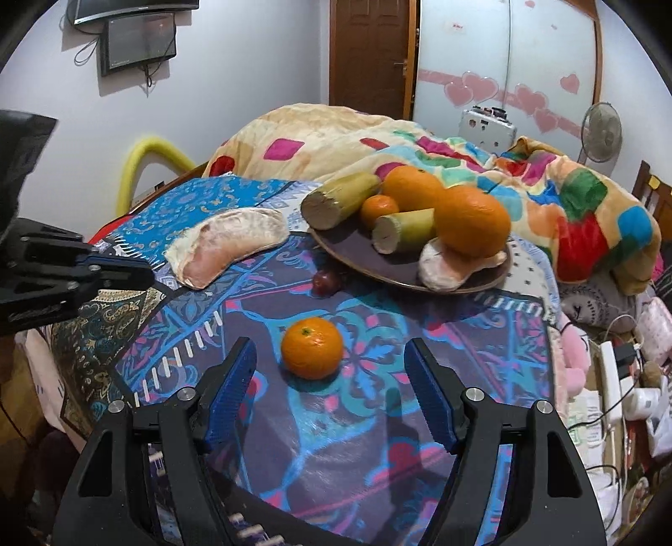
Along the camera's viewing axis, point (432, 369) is 8.6 centimetres out.
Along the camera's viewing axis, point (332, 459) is 10.0 centimetres out.
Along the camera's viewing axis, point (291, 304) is 17.6 centimetres out.
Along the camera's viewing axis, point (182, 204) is 31.5 centimetres out.
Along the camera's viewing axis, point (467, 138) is 129.5 centimetres out.
